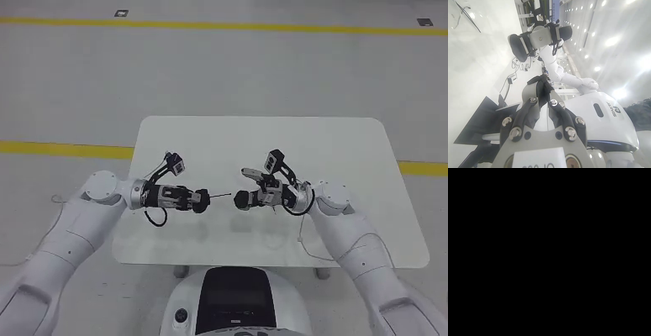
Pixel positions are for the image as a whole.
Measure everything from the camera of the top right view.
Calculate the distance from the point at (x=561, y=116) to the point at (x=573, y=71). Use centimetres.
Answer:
582 cm
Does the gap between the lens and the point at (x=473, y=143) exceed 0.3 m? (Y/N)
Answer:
Y
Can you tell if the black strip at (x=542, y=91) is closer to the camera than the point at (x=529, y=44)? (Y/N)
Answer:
Y
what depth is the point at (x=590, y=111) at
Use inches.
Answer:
15 in
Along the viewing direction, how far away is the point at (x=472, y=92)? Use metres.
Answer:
0.21 m
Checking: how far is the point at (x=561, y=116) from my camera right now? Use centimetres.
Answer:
7 cm
